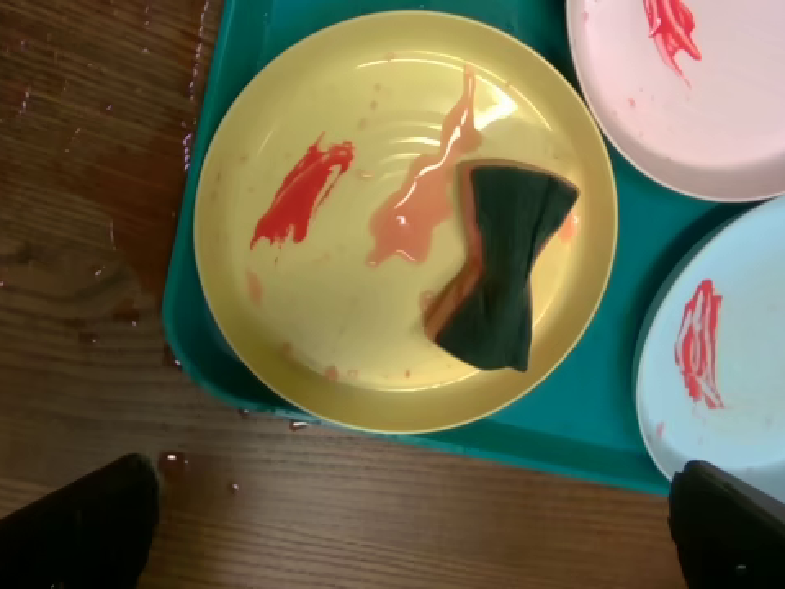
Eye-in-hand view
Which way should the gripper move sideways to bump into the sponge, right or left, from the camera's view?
Right
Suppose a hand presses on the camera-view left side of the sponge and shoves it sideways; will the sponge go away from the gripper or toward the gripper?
Away from the gripper
